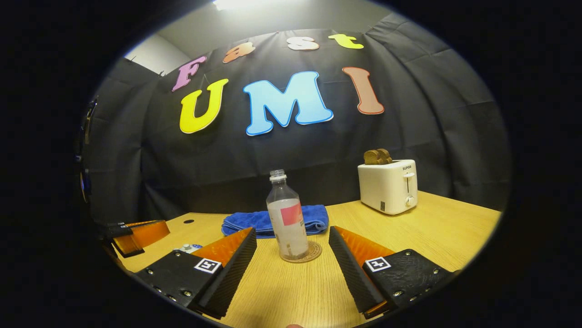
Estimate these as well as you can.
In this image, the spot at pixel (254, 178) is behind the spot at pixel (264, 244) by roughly 25.7 cm.
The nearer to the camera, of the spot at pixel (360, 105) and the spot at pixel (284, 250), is the spot at pixel (284, 250).
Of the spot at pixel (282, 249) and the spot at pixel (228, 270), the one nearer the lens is the spot at pixel (228, 270).
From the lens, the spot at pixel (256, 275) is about 18.1 cm away.
